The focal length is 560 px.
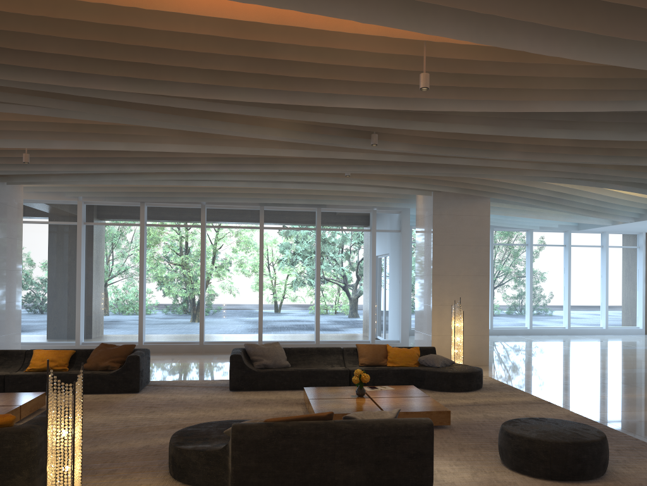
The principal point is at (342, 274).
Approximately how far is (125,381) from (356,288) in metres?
6.80

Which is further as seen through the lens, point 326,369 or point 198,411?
point 326,369

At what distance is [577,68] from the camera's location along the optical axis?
546 centimetres

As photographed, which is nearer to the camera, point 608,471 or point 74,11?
point 74,11

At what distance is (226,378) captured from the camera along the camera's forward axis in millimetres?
9908

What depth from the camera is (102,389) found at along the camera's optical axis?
833 cm

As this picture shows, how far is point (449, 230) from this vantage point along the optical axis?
38.1ft

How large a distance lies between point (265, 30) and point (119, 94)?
169 cm

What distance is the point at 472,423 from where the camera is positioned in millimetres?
6855

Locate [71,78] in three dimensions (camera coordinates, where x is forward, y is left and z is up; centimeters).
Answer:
(515, 249, 181)

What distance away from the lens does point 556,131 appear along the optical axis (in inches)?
268

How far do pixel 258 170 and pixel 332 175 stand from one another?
147 cm

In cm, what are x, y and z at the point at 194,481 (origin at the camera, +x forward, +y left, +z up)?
(464, 123, -170)

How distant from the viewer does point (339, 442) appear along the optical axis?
4.53 metres

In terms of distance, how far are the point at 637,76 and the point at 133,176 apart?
803 cm

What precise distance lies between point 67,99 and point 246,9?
2369mm

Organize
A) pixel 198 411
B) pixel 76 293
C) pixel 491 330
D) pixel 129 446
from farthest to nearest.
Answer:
pixel 491 330
pixel 76 293
pixel 198 411
pixel 129 446

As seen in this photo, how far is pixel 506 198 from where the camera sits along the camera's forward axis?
39.3 ft

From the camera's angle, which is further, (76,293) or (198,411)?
(76,293)

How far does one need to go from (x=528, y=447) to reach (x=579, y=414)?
9.61 ft

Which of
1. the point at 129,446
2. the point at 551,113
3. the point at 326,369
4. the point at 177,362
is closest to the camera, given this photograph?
the point at 129,446

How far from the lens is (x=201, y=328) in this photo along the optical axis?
13219 mm

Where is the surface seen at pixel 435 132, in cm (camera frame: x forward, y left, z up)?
(749, -123, 191)
